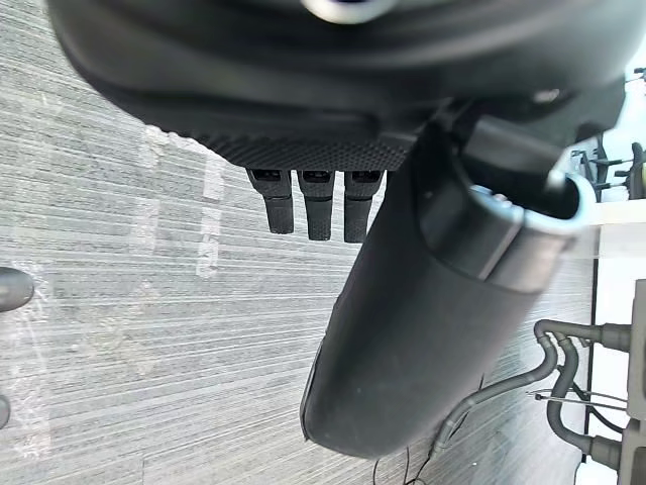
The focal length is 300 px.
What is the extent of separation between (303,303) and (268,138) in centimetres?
68.4

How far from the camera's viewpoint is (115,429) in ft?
1.656

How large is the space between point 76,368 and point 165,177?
0.346 m

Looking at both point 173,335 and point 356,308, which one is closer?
point 356,308

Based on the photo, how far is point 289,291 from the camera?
2.338 feet

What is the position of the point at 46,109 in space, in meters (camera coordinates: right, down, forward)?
(-0.438, -0.222, 0.441)

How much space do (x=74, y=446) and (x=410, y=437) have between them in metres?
0.658

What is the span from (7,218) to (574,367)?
1.392 m

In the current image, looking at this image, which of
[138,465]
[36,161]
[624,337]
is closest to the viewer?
[36,161]

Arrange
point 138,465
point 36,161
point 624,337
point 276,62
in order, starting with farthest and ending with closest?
point 624,337, point 138,465, point 36,161, point 276,62

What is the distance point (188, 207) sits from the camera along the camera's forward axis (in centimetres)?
56.7

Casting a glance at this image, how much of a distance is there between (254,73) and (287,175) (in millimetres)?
76

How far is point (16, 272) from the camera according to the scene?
1.378ft

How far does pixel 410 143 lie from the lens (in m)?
0.060

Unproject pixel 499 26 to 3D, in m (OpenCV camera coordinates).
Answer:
(0.020, -0.029, 0.037)

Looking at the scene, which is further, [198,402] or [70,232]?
[198,402]

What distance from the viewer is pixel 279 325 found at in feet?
2.282

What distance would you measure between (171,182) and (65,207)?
15.9 cm

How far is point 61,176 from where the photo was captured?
1.490 feet

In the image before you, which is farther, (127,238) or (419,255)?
(127,238)

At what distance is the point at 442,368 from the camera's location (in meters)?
0.051

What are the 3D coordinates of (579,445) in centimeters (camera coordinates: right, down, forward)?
(71.0, 55.2, 87.0)

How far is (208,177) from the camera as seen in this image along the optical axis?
58.9 centimetres
